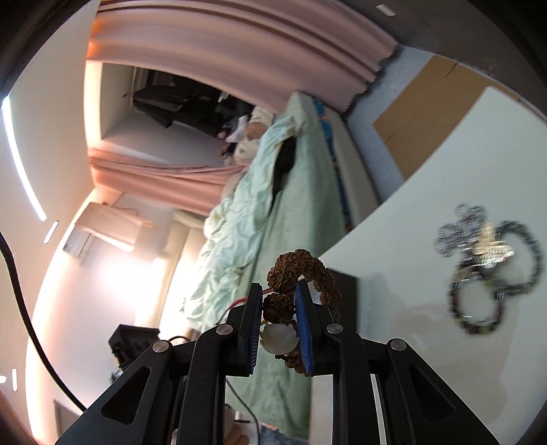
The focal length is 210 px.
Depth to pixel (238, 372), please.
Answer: The camera is 6.8 centimeters from pixel (238, 372).
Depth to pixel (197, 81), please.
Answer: The camera is 187.2 centimeters from pixel (197, 81).
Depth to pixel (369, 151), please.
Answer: The camera is 104.6 centimeters from pixel (369, 151).
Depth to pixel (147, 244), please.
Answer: The camera is 215.6 centimeters from pixel (147, 244).
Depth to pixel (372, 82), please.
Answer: The camera is 113.4 centimeters from pixel (372, 82).
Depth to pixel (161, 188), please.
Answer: The camera is 212.1 centimeters from pixel (161, 188).
